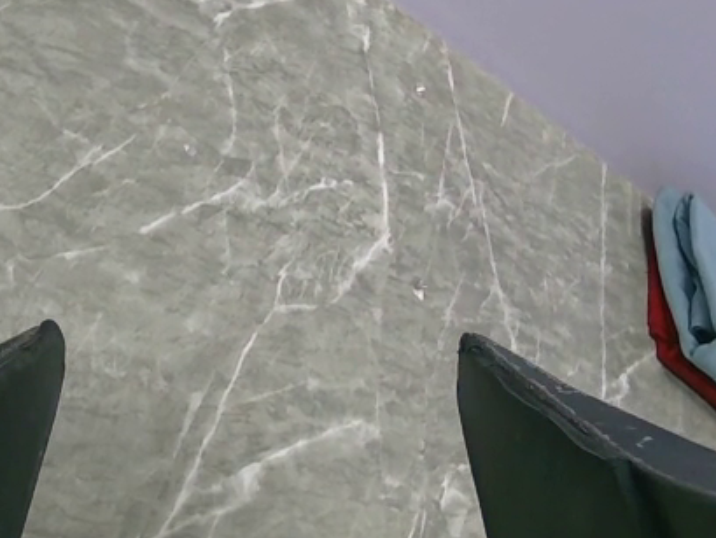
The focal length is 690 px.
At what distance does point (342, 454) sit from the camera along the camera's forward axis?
0.360 meters

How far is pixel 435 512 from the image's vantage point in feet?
1.270

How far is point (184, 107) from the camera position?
387 mm

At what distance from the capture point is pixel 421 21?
0.623 metres

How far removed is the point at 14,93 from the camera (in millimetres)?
316

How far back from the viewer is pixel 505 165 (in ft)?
2.003

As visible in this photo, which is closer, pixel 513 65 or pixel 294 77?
pixel 294 77

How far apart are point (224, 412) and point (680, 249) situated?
0.543 metres

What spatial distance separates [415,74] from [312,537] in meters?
0.389

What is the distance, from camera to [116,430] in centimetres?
28.4

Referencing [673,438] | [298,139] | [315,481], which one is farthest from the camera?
[298,139]

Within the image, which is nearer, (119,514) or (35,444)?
(35,444)

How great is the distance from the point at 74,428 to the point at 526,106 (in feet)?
1.814

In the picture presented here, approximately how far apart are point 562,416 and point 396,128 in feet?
1.454

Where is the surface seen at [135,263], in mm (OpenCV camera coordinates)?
(-108, -3, 323)

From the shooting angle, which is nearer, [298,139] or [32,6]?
[32,6]

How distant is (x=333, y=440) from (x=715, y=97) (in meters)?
0.544

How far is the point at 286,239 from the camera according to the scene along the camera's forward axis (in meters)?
0.398

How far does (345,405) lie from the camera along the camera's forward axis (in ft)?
1.233

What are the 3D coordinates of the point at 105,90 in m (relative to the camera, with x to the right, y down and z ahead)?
(-0.135, -0.096, 0.354)

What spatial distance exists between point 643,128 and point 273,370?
1.755 feet

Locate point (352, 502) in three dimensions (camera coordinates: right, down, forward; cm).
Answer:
(-0.3, 11.9, 35.2)

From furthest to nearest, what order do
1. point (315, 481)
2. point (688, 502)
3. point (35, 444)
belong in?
point (315, 481) → point (35, 444) → point (688, 502)
